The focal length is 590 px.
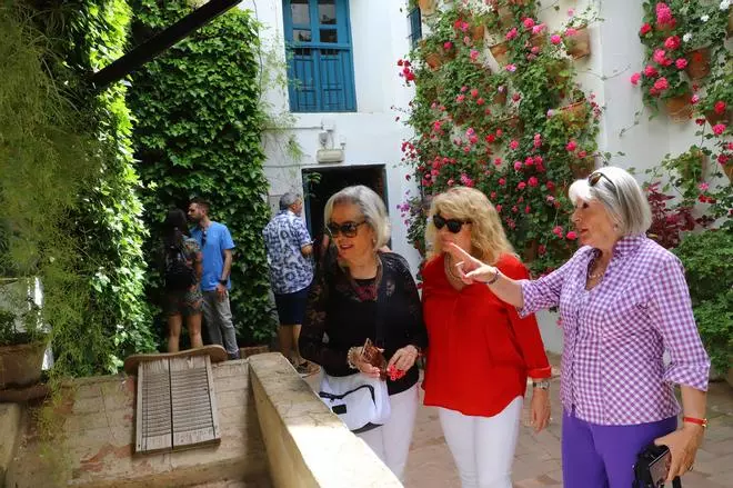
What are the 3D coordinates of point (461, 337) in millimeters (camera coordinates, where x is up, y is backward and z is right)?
(-377, -2402, 384)

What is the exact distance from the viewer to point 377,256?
99.3 inches

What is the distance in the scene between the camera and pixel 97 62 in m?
3.07

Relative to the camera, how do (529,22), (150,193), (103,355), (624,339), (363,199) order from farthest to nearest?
(150,193) → (529,22) → (103,355) → (363,199) → (624,339)

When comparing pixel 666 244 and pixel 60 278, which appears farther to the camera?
pixel 666 244

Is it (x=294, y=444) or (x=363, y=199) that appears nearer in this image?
(x=294, y=444)

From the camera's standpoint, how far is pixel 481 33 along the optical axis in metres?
6.45

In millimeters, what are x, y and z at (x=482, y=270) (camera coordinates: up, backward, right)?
(-99, -2209, 431)

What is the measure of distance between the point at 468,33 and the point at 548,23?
1.21 m

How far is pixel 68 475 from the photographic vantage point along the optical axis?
2.57 meters

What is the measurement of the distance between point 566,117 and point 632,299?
374cm

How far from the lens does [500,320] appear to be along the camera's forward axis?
238 centimetres

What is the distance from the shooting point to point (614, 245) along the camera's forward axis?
6.51ft

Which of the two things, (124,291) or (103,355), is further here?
(124,291)

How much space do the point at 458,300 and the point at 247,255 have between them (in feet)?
16.3

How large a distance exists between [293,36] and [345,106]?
123 centimetres

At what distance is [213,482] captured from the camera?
2918mm

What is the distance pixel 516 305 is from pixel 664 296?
57cm

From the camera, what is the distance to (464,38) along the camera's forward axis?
6.68 metres

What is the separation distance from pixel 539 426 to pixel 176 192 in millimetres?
5475

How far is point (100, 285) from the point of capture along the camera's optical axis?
3.38 m

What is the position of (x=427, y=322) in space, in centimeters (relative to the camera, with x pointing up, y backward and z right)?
(-34, -255, 26)

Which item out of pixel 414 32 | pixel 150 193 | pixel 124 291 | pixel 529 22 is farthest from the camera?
pixel 414 32
